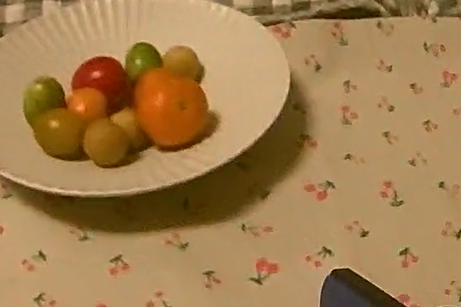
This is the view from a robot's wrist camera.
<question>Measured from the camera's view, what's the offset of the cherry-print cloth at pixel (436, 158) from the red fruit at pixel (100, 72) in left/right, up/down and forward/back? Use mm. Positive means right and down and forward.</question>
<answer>+210, +56, -59</answer>
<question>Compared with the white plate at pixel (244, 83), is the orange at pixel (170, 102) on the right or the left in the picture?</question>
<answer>left</answer>
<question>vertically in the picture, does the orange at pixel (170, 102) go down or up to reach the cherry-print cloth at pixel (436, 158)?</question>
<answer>down</answer>
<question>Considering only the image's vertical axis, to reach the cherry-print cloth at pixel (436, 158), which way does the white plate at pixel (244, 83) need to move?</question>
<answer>down</answer>
